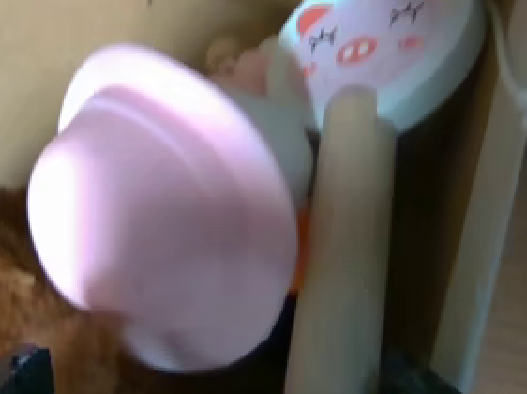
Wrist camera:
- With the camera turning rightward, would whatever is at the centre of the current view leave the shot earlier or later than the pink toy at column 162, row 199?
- Later
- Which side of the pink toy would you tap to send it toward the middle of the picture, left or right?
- Left
